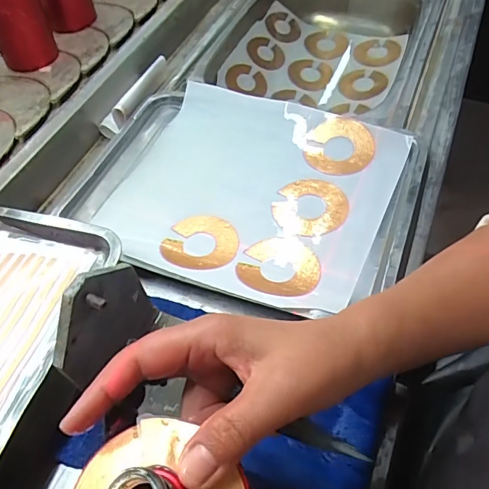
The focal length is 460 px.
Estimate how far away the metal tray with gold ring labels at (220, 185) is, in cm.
52.4
